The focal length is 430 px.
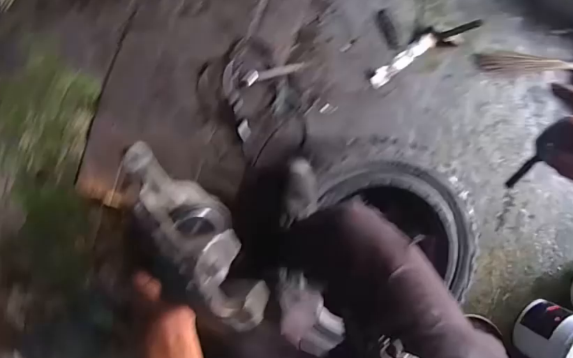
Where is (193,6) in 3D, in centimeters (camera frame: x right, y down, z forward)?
(-31.0, -55.8, 129.6)

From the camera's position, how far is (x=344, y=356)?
0.56 metres

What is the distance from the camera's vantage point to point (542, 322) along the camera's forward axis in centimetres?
162.7

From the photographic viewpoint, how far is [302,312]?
0.97m

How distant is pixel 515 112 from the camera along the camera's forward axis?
1.58 metres

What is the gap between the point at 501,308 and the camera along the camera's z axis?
5.711 ft

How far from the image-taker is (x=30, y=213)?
4.229 feet

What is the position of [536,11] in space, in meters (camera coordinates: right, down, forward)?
(1.044, -0.720, 1.498)

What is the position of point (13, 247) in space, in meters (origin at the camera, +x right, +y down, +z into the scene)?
(-0.955, 0.233, 1.266)

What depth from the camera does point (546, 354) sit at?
1.53 m

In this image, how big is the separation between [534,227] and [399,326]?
150.5cm

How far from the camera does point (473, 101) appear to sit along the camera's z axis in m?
1.53

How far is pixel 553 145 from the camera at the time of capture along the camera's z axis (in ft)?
1.23
